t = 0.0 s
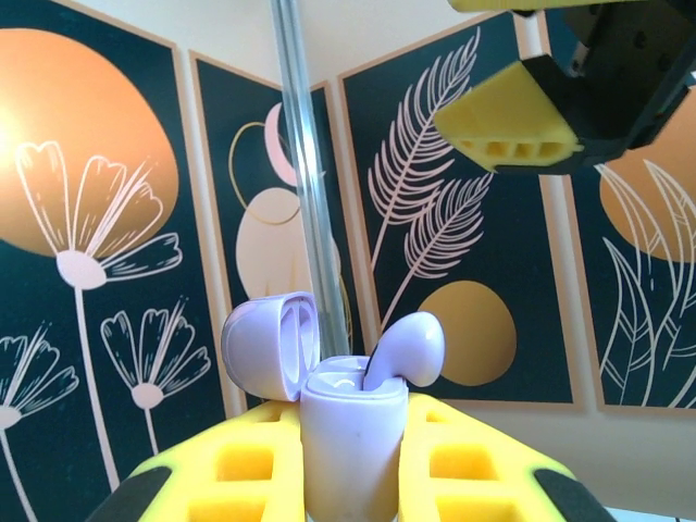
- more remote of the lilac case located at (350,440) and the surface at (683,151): the surface at (683,151)
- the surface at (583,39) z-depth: 19.5 centimetres
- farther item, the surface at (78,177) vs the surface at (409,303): the surface at (409,303)
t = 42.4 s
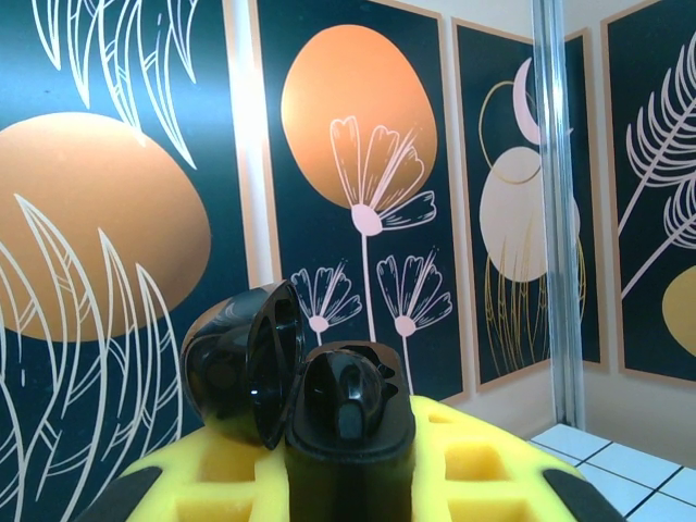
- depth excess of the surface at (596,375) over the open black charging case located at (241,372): 75.4 centimetres
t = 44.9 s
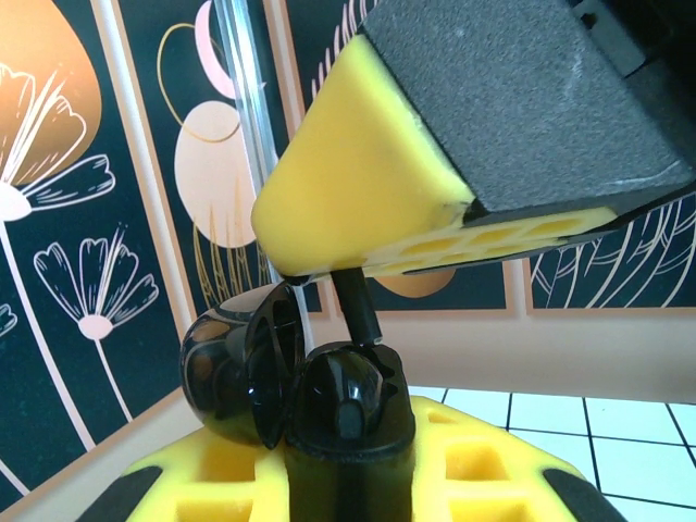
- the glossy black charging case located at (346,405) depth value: 6.5 centimetres
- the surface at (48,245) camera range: 47.2 centimetres
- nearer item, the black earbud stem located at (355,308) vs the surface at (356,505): the surface at (356,505)
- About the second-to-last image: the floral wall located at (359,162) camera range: 60.4 centimetres
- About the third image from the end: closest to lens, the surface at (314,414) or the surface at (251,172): the surface at (314,414)
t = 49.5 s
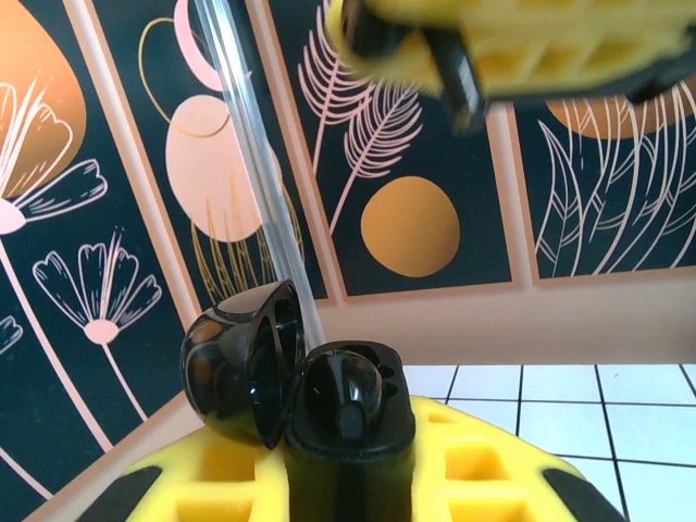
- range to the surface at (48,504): 45.0 centimetres
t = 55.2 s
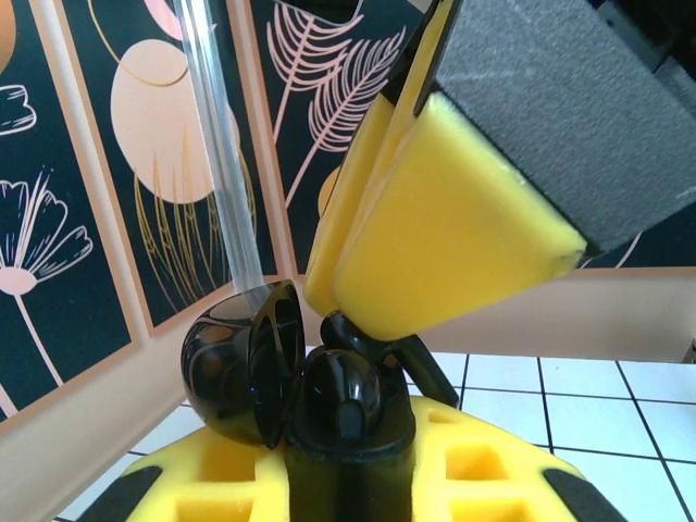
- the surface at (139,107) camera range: 62.3 centimetres
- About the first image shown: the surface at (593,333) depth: 62.9 centimetres
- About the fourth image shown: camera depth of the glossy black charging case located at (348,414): 6.2 centimetres
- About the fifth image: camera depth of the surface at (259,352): 6.4 centimetres
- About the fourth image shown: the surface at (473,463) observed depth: 7.0 centimetres
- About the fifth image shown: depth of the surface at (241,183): 78.6 centimetres
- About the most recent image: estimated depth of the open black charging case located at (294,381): 7.3 centimetres
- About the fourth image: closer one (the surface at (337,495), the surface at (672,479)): the surface at (337,495)
